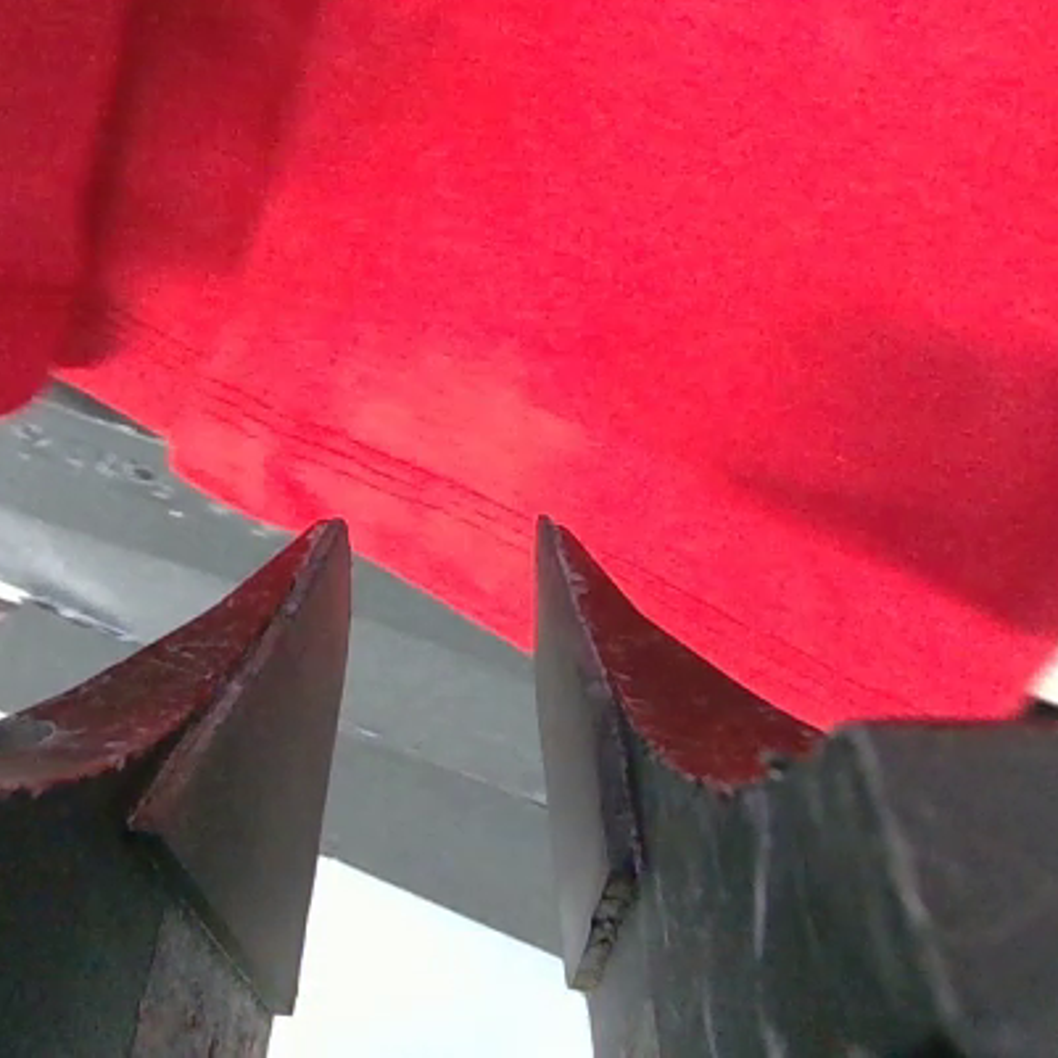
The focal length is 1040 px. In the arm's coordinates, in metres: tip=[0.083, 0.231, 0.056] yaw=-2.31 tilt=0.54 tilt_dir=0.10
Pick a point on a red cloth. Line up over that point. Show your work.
Red cloth: at (766, 188)
Spot straight below the gripper: (546, 412)
Offset right in the image ≈ 0.032 m
Offset up in the image ≈ 0.045 m
Image right, in the arm's axes = (cos(yaw), sin(yaw)) = (cos(-2.31), sin(-2.31)) = (-0.674, -0.739)
Image up, in the arm's axes = (-sin(yaw), cos(yaw)) = (0.739, -0.674)
Move = offset right × image right + offset up × image up = 0.032 × (-0.674, -0.739) + 0.045 × (0.739, -0.674) = (0.012, -0.054) m
New position = tip + move = (0.083, 0.231) + (0.012, -0.054) = (0.095, 0.177) m
Distance to move = √(0.012² + (-0.054)²) = 0.055 m
Lined up before the move (within 0.02 m)? 0.055 ≥ 0.02, so no
